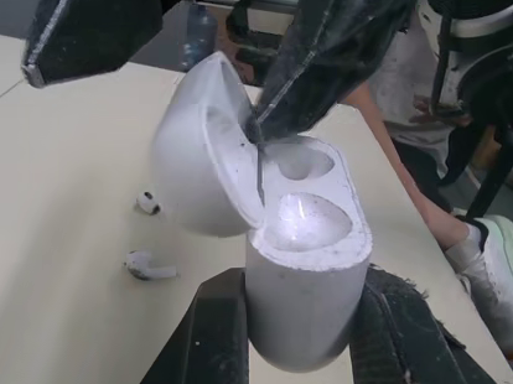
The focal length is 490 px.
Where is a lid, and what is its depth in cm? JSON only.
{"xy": [203, 159], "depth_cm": 7.0}
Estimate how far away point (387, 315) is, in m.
0.07
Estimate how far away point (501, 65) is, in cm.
26.6
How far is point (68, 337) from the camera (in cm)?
23.6
